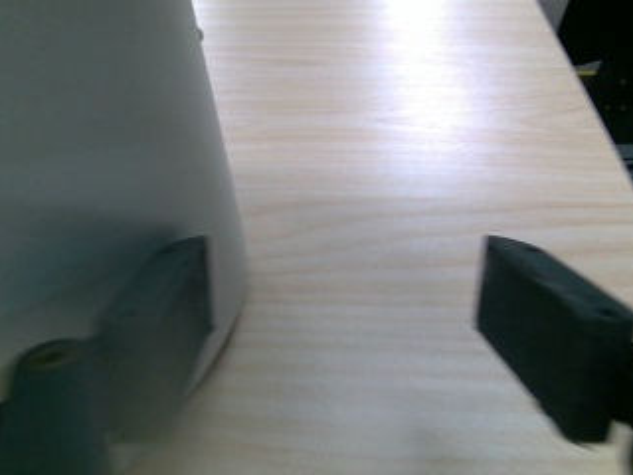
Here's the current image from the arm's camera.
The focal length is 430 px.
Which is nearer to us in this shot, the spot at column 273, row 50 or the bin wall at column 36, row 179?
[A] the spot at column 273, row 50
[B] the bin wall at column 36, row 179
B

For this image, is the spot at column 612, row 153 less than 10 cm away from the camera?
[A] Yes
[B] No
B

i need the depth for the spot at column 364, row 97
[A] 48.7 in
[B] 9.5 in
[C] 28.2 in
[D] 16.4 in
B

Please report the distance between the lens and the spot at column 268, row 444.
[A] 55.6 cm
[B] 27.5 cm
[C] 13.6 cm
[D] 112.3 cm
C

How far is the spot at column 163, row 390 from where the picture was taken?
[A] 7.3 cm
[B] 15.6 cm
A

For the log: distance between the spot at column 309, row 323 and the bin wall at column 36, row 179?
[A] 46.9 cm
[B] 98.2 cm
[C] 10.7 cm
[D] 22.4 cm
C

